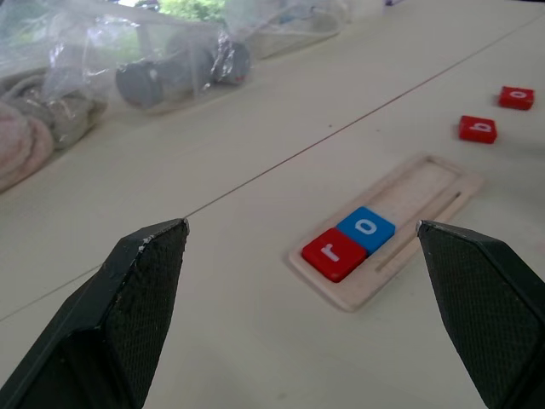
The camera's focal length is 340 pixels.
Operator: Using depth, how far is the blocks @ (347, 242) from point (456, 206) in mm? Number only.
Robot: 89
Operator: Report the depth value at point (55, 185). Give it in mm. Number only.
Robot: 291
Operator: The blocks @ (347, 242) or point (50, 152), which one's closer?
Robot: blocks @ (347, 242)
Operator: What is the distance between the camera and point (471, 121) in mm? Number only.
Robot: 303
